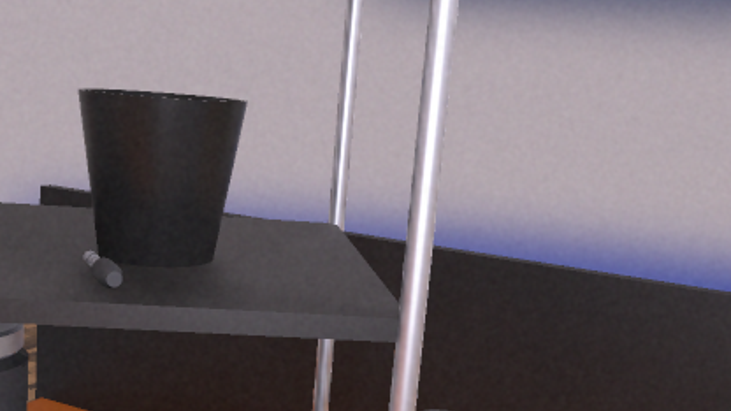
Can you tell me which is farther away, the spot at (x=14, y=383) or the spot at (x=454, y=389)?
spot at (x=454, y=389)
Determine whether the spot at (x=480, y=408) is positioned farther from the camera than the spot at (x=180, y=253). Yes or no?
Yes.
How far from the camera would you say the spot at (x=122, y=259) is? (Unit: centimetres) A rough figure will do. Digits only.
49
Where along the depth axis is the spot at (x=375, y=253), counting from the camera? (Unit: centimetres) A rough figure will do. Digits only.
111
